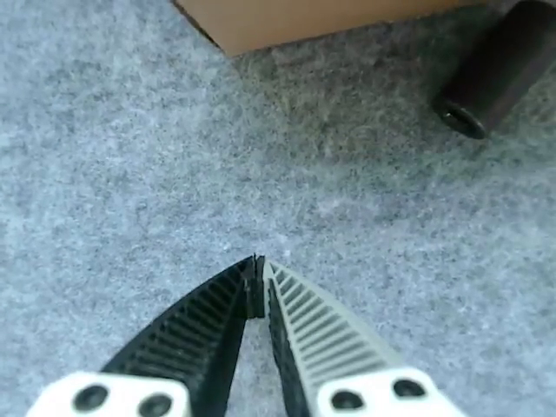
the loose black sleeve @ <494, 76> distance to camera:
10.1cm
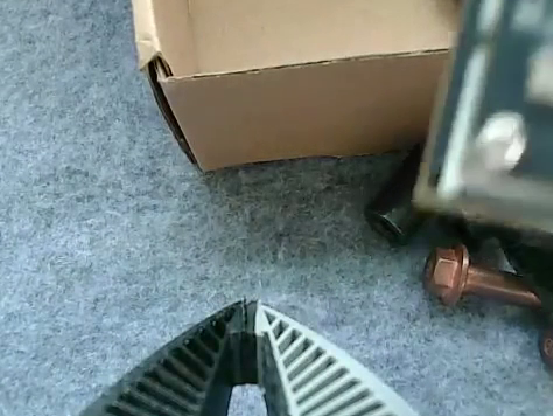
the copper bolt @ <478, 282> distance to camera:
15.7cm
